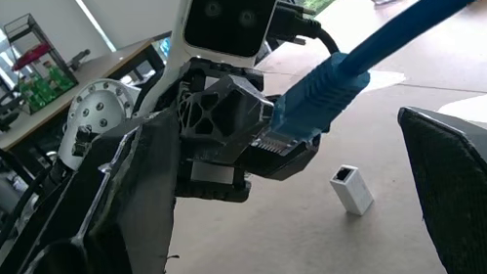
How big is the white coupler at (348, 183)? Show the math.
Real size ≈ 3.7 cm
Edge pixels: (339, 168), (365, 211)
Apparent size = √((365 − 339)² + (211 − 168)²) = 50 px
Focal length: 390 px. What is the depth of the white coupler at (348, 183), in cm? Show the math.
Distance from the camera = focal length × real size ÷ apparent size = 390 × 3.7 ÷ 50 = 28.9 cm
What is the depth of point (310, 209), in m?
0.325
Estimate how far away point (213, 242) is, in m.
0.354
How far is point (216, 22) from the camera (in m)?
0.202
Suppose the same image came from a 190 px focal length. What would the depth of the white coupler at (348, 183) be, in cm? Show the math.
Distance from the camera = focal length × real size ÷ apparent size = 190 × 3.7 ÷ 50 = 14.1 cm
